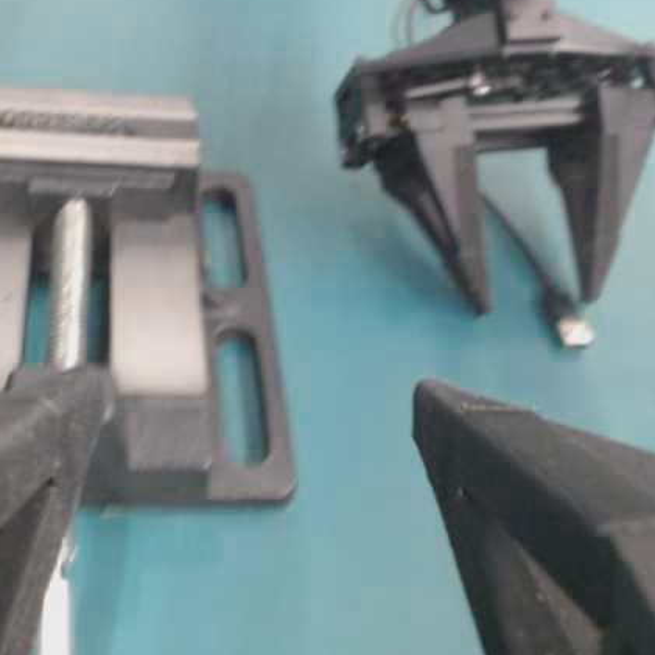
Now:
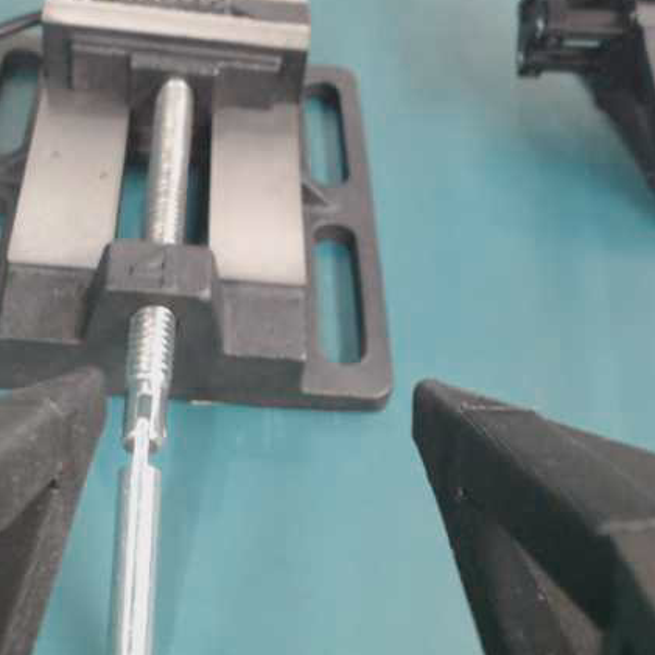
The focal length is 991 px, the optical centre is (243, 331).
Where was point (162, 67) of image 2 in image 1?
[60, 191]
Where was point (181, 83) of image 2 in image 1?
[78, 205]
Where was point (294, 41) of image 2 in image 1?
[185, 157]
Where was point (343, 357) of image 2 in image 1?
[248, 458]
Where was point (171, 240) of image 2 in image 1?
[74, 361]
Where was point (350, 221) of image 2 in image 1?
[251, 323]
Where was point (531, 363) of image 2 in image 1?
hidden
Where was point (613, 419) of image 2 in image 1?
hidden
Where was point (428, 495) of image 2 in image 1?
[335, 588]
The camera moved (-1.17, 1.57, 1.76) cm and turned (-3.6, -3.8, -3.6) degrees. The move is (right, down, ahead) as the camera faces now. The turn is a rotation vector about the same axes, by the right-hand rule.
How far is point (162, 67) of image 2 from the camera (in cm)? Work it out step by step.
Match in image 1: (60, 191)
Lens distortion: small
Corrected for the turn = (60, 191) rotated by (3.6, 3.8, 3.6) degrees = (137, 119)
Parallax in y = 119 - 67 = 52 px
Pixels from centre = 119 - 331 = -212 px
Depth = (focal length * move down - pixels from centre * move ahead) / parallax = (991 * 1.57 - (-212) * 1.76) / 52 = (1555.87 - (-373.12)) / 52 = 1928.99 / 52 = 37.1 cm
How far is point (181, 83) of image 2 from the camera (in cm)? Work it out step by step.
Match in image 1: (78, 205)
Lens distortion: small
Corrected for the turn = (78, 205) rotated by (3.6, 3.8, 3.6) degrees = (154, 134)
Parallax in y = 134 - 83 = 51 px
Pixels from centre = 134 - 331 = -197 px
Depth = (focal length * move down - pixels from centre * move ahead) / parallax = (991 * 1.57 - (-197) * 1.76) / 51 = (1555.87 - (-346.72)) / 51 = 1902.59 / 51 = 37.3 cm
